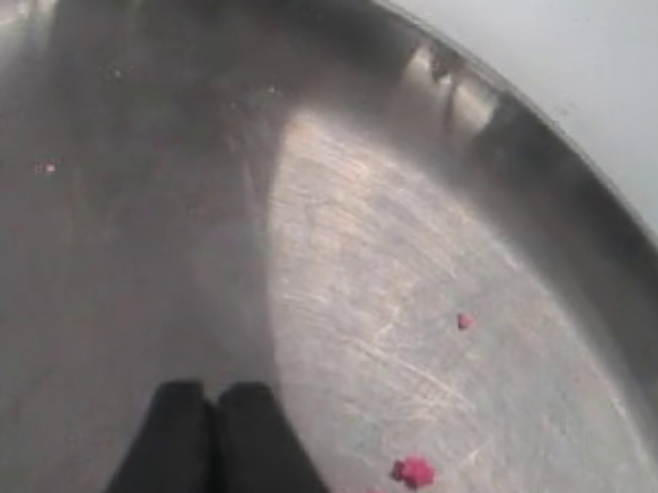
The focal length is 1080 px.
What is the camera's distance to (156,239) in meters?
0.19

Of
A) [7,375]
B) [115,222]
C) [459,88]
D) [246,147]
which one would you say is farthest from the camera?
[459,88]

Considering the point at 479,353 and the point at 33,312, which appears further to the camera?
the point at 479,353

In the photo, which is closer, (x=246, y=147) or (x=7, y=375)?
(x=7, y=375)

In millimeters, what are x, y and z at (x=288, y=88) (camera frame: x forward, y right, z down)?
(226, -8, -33)

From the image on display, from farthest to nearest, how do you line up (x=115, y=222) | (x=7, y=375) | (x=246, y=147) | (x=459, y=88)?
(x=459, y=88), (x=246, y=147), (x=115, y=222), (x=7, y=375)

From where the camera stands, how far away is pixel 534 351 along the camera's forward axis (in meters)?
0.25

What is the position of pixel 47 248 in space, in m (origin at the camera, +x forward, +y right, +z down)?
(0.176, -0.047, 0.001)

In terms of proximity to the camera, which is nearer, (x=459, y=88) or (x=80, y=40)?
(x=80, y=40)

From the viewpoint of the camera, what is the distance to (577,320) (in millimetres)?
256

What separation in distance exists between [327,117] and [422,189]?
0.03 m

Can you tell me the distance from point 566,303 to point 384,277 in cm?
5.3

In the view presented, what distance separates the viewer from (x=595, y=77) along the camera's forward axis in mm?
312

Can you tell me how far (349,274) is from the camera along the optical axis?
0.720 feet

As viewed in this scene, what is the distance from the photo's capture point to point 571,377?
0.25 meters

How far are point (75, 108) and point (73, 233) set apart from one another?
0.95 inches

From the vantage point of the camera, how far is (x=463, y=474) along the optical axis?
0.22 metres

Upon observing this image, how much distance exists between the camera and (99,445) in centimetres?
17.1

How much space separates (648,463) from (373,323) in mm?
76

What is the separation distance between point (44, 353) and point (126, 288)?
20mm

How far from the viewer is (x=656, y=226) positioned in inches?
11.83

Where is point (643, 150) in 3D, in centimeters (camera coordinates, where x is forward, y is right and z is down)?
(31.2, 8.6, -2.7)

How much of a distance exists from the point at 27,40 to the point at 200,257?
50mm
